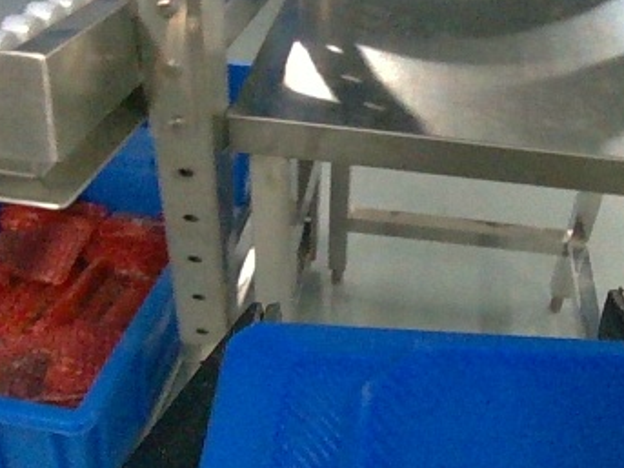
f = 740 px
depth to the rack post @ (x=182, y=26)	0.52 m
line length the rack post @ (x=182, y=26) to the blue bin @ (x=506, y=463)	0.50 m
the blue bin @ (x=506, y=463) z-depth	0.06 m
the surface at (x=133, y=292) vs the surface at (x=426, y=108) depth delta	0.38 m
